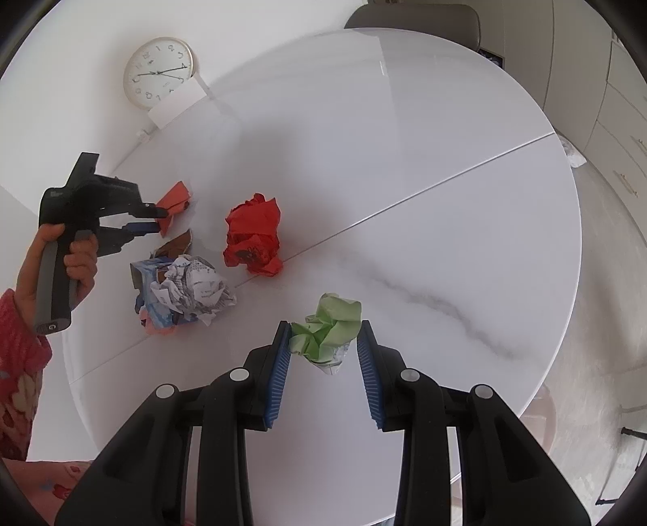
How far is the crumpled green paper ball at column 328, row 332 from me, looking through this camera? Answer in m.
0.113 m

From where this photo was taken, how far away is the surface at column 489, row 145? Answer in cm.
20.2 cm

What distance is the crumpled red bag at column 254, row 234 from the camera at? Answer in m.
0.192 m

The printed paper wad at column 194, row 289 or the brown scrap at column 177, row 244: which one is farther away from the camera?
the brown scrap

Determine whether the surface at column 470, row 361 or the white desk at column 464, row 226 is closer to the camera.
the surface at column 470, row 361

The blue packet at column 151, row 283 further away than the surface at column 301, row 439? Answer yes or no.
yes

